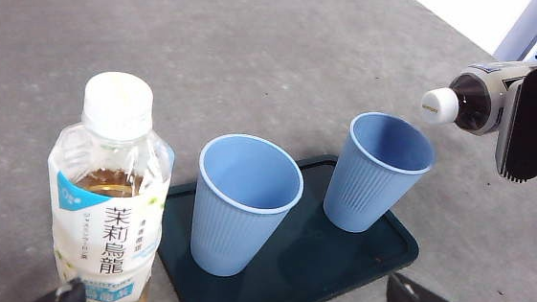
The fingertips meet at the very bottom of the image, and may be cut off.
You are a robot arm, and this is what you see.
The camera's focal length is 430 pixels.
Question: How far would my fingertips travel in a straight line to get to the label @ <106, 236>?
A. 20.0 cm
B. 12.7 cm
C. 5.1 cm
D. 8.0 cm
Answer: B

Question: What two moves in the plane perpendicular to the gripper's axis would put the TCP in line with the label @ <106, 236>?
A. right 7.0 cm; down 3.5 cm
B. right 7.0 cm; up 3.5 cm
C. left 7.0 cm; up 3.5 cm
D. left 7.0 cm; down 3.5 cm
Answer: D

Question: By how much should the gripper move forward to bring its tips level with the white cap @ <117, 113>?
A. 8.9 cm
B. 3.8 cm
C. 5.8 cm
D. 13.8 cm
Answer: A

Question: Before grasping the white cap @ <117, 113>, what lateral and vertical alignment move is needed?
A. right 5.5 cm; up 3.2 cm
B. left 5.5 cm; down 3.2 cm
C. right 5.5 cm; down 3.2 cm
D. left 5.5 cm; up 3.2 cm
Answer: D

